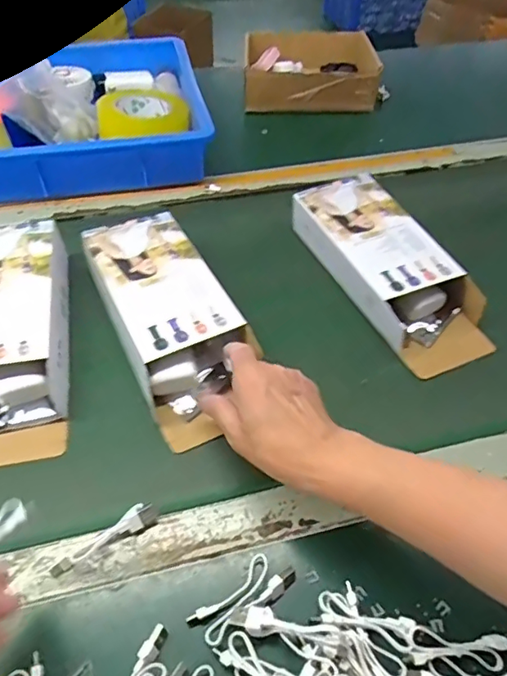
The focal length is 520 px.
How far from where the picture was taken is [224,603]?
35.2 cm

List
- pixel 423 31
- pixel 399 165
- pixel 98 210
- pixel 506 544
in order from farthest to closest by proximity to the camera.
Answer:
pixel 423 31
pixel 399 165
pixel 98 210
pixel 506 544

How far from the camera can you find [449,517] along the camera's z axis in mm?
307

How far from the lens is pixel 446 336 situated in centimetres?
52.8

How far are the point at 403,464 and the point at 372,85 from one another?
26.02 inches

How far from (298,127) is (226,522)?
24.79 inches

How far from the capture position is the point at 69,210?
2.142 ft

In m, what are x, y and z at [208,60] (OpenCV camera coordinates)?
(-0.213, -1.299, 2.460)

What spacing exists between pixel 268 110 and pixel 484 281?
1.349 feet

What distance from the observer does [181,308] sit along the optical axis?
1.586 feet

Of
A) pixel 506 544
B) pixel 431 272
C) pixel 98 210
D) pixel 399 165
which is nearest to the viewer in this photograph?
pixel 506 544

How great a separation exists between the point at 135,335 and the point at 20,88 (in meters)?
0.453

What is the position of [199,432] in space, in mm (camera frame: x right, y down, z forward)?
(-46, 82, 453)

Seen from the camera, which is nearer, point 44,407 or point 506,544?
point 506,544

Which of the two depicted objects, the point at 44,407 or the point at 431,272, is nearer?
the point at 44,407

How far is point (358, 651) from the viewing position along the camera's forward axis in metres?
0.335

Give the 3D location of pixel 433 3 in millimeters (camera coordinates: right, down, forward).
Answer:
(787, -1458, 2289)

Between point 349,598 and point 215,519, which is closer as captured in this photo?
point 349,598

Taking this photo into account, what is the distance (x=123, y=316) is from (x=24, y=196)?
0.287 meters

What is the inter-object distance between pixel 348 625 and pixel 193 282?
1.031 ft

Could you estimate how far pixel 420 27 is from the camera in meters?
2.445

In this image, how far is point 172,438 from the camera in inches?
17.85

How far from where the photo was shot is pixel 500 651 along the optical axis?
0.338 meters
